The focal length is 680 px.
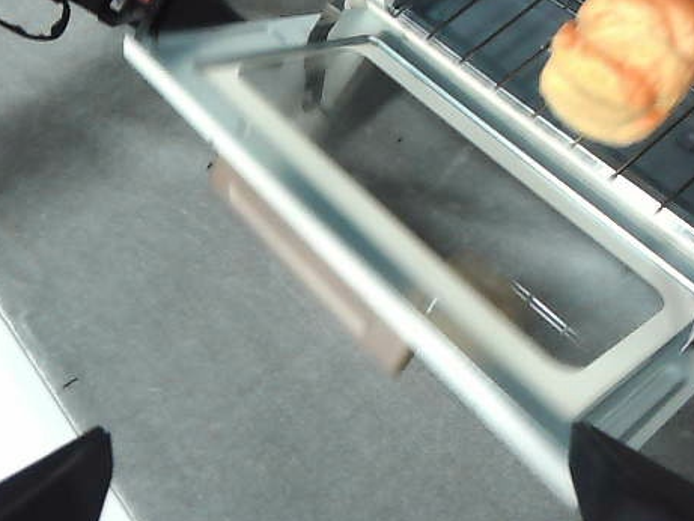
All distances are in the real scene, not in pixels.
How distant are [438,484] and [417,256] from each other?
127 mm

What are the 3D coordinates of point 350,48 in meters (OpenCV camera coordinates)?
(0.002, -0.139, 0.452)

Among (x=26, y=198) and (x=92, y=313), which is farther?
(x=26, y=198)

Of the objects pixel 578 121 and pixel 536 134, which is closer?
pixel 578 121

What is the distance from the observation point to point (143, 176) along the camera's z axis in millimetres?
452

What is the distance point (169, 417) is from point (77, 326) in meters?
0.087

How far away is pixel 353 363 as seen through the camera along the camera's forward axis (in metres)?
0.372

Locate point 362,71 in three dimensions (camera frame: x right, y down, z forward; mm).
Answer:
(10, -128, 465)

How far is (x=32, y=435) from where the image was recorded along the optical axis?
1.242ft

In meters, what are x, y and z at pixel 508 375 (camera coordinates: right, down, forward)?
(0.058, 0.042, 0.246)

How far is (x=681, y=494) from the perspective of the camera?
0.093 metres

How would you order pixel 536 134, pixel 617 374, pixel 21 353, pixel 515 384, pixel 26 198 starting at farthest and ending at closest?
pixel 26 198 → pixel 21 353 → pixel 536 134 → pixel 617 374 → pixel 515 384

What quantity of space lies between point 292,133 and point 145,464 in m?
0.193

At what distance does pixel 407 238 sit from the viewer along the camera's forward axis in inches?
11.47

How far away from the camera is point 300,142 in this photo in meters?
0.321

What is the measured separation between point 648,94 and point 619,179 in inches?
2.56

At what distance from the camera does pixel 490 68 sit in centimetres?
42.6

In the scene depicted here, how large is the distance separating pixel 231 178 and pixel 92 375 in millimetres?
148

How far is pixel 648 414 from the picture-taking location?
0.279 m

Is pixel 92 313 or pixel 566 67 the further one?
pixel 92 313

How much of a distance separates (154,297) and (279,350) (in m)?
0.087

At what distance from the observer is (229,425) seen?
366 millimetres

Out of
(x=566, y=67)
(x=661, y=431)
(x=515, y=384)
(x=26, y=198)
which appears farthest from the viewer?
(x=26, y=198)
